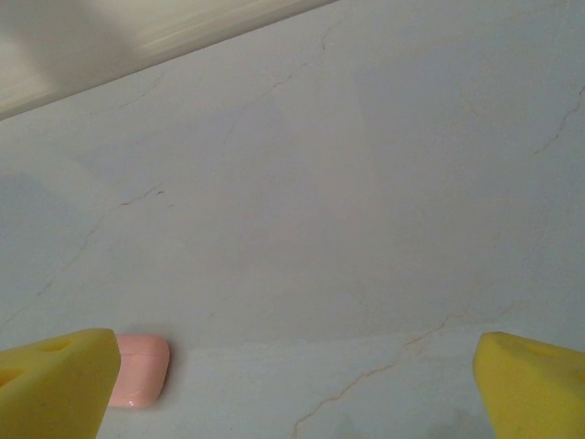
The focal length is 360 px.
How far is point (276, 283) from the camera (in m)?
0.245
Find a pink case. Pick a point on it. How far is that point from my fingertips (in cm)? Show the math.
Where the fingertips would meet: at (295, 348), depth ≈ 9.4 cm
Pink case: at (141, 370), depth ≈ 22.2 cm
Ahead = object depth − fingertip depth = 22.2 − 9.4 = 12.8 cm
Right of the fingertips ≈ -9.5 cm
Down from the fingertips ≈ 6.1 cm
Straight-line distance = √(ahead² + right² + down²) = √(12.8² + (-9.5)² + 6.1²) = 17.1 cm
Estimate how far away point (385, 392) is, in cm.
19.0
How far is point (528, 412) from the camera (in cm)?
7.4
